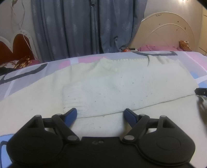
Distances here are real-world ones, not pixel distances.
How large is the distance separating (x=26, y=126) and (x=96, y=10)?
3.672 ft

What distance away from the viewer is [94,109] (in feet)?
0.498

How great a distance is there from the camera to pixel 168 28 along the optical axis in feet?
3.157

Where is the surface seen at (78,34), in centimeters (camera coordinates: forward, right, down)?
(92.8, -25.8, -60.2)

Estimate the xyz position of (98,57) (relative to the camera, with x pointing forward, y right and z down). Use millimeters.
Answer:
(290, -8, -99)

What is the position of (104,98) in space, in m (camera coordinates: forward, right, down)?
(0.168, 0.006, 0.017)

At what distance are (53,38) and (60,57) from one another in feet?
0.820

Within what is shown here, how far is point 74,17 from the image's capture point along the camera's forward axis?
782 mm

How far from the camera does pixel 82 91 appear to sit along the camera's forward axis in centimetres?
18.1

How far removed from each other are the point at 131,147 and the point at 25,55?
137.4cm

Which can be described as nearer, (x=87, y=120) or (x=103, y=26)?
(x=87, y=120)

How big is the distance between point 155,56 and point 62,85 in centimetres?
29.9

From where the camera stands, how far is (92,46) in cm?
106.0

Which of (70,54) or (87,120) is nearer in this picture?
(87,120)

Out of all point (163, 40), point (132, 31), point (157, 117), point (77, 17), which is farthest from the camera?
point (163, 40)

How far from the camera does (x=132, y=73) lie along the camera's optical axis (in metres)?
0.218

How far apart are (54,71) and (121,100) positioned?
7.81 inches

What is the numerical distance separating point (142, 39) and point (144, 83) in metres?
1.186

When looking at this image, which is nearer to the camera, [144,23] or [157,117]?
[157,117]

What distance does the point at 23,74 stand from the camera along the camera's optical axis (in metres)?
0.245

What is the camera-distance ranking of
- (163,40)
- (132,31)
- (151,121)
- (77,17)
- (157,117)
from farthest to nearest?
1. (163,40)
2. (132,31)
3. (77,17)
4. (157,117)
5. (151,121)

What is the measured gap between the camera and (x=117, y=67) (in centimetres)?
23.8

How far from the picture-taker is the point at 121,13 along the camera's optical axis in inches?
30.81
